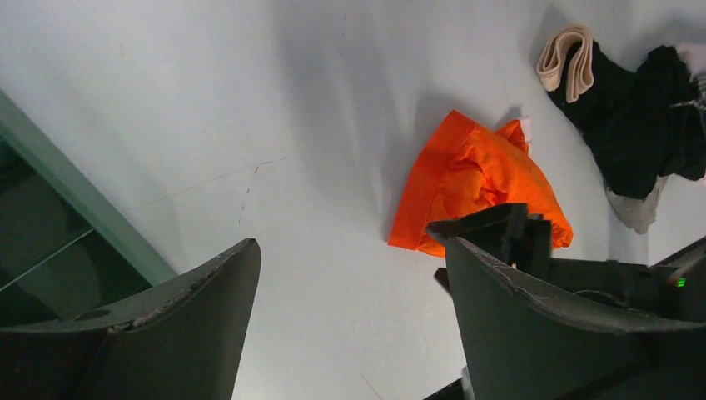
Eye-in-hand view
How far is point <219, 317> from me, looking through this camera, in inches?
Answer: 4.2 inches
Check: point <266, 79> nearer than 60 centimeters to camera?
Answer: Yep
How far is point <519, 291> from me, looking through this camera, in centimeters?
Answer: 8.8 centimeters
